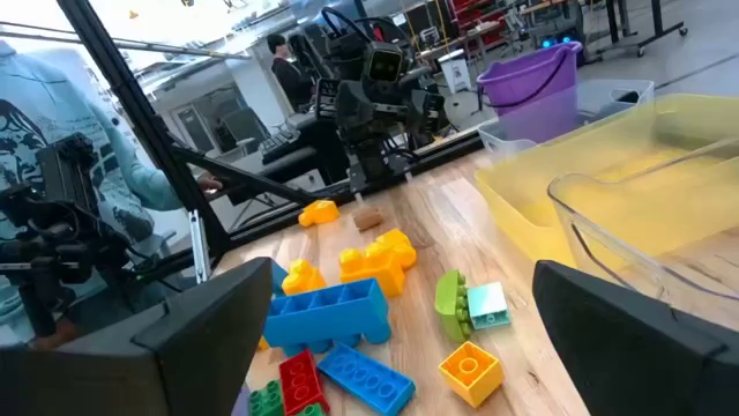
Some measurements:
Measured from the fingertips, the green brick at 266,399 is 0.27 m away.
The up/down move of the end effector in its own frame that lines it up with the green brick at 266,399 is 0.21 m down.
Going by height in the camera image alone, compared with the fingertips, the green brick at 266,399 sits lower.
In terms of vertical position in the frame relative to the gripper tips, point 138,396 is further down.
